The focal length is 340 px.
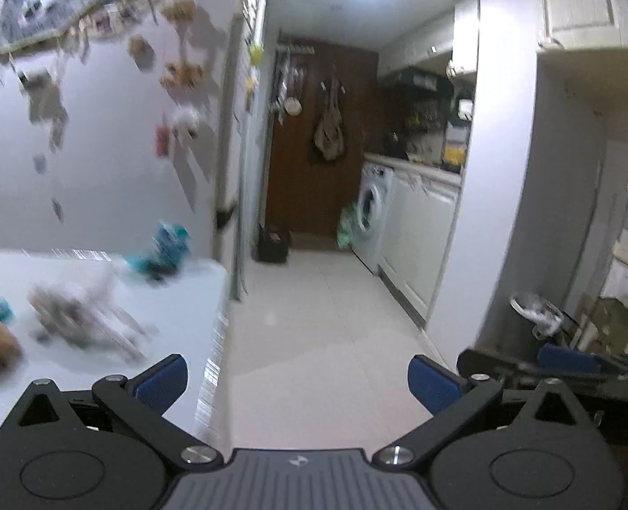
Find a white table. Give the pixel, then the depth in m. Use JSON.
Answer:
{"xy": [182, 307], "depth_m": 0.397}

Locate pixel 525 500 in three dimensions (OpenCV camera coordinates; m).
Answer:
(0.039, 0.042, 0.038)

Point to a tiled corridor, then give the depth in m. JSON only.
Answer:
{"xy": [321, 311], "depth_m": 2.004}

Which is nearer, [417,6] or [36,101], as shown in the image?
[36,101]

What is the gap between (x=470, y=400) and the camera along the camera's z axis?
8.0 centimetres

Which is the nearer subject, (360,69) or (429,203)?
(429,203)

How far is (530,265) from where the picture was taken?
116.8 cm

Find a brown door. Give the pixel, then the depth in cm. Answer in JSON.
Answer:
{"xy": [312, 168], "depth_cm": 311.8}

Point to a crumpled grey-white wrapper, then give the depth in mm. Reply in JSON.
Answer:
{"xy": [83, 311], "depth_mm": 284}

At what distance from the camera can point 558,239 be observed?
3.685 ft

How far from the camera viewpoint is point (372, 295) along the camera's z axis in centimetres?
230.9

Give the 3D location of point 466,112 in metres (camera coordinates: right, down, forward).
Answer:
(0.809, -0.766, 1.529)

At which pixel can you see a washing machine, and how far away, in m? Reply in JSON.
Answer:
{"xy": [372, 217], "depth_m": 2.659}

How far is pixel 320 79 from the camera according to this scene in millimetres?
2856

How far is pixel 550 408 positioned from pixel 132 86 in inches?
45.81

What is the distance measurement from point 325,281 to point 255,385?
48.76 inches

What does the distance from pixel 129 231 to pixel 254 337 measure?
0.87 meters

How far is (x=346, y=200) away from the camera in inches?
128.79

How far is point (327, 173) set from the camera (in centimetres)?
316.1

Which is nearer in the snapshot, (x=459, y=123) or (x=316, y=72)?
(x=459, y=123)

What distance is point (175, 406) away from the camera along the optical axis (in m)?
0.24

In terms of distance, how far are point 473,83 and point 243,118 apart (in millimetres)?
1258
